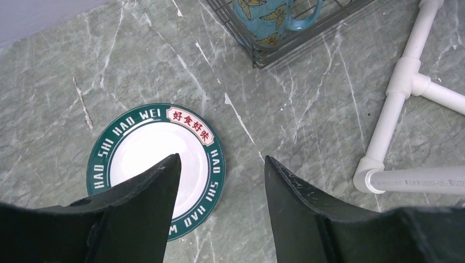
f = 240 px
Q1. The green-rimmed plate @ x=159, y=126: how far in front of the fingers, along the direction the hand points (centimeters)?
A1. 15.9 cm.

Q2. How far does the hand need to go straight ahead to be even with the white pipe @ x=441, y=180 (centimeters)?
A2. Around 2.0 cm forward.

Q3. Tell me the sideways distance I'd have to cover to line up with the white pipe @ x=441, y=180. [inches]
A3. I'd say 7.6 in to the right.

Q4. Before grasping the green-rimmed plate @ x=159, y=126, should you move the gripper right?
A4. No.

